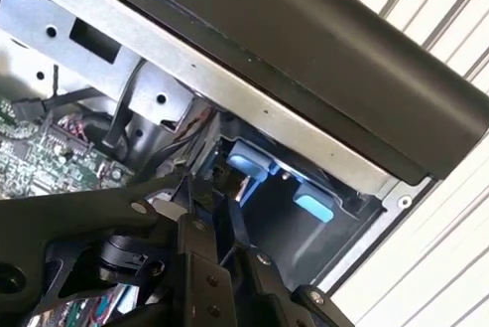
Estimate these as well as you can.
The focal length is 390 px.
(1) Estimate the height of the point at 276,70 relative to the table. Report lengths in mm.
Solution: 165 mm
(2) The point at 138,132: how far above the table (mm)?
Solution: 0 mm
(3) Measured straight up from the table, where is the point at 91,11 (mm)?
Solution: 164 mm
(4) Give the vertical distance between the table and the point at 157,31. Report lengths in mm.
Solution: 164 mm
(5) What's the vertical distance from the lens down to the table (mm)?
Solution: 299 mm
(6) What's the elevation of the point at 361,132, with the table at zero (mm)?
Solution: 166 mm
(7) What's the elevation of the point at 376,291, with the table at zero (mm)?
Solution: 0 mm
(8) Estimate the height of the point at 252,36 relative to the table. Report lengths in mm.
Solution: 165 mm
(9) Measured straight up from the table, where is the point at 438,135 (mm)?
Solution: 167 mm
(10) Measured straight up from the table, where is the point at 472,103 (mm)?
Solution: 163 mm
